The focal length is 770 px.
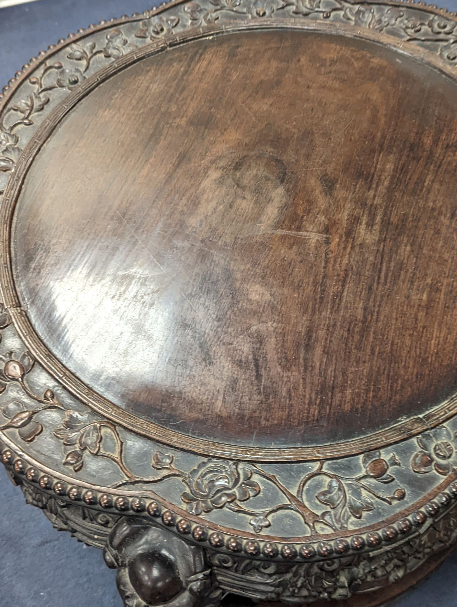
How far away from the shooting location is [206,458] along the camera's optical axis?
855 mm

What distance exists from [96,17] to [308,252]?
1.48 metres

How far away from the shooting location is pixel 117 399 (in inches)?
35.6

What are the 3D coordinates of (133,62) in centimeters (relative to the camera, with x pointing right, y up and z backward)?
(-15, 39, -125)

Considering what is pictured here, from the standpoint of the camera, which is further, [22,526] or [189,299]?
[22,526]

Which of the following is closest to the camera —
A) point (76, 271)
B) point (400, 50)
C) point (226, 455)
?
point (226, 455)

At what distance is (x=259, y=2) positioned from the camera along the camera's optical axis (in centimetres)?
131

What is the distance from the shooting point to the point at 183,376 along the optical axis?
2.96 ft

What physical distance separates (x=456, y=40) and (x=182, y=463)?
81cm

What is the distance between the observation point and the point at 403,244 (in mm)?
978

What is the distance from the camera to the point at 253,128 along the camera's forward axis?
112 cm

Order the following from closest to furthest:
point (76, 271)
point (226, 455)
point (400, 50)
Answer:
point (226, 455) < point (76, 271) < point (400, 50)

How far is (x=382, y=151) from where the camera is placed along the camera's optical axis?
1072 millimetres

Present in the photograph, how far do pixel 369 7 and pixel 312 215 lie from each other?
479 millimetres

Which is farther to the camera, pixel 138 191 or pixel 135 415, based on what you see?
pixel 138 191

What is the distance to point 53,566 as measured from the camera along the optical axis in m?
1.27

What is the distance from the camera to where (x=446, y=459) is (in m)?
0.83

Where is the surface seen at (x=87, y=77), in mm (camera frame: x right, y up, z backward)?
(-224, 360, -1236)

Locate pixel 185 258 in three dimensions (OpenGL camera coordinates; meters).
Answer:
(-0.05, 0.06, -0.99)

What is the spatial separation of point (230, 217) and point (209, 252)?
63 mm

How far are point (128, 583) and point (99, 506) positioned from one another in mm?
116

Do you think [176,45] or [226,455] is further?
[176,45]

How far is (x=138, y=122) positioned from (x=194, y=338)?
398mm
